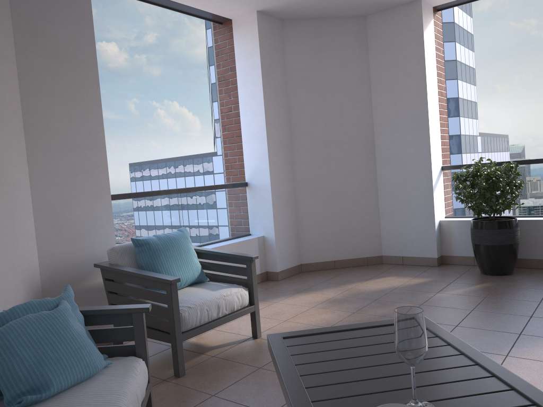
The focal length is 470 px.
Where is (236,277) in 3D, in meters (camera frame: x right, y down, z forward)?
(-0.26, 0.55, 3.47)

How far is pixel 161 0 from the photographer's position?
14.7 feet

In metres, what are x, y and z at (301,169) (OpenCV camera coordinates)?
(0.35, -0.39, 5.43)

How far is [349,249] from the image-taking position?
5.54m

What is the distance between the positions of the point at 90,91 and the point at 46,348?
2208mm

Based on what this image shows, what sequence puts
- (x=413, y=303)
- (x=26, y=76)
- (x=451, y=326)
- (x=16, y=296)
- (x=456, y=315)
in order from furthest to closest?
(x=413, y=303) → (x=456, y=315) → (x=451, y=326) → (x=26, y=76) → (x=16, y=296)

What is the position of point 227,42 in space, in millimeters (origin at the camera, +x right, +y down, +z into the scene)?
(-488, -1797, 5250)

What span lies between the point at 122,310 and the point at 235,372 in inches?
38.0

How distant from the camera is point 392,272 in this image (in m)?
5.12

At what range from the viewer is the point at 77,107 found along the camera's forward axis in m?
3.34

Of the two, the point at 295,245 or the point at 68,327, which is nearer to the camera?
the point at 68,327

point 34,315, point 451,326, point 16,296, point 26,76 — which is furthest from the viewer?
point 451,326

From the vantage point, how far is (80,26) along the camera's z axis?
11.1 ft

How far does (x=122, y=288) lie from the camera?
3.07 metres

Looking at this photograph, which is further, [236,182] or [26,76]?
[236,182]

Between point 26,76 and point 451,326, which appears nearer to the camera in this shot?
point 26,76

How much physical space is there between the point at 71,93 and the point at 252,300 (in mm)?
1946

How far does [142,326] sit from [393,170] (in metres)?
3.93

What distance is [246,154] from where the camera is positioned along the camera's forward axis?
5.23 metres

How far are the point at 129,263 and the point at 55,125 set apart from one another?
1071mm

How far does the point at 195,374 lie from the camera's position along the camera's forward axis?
2.82 m

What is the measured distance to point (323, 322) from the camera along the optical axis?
360 centimetres

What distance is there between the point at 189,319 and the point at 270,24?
3.55 meters
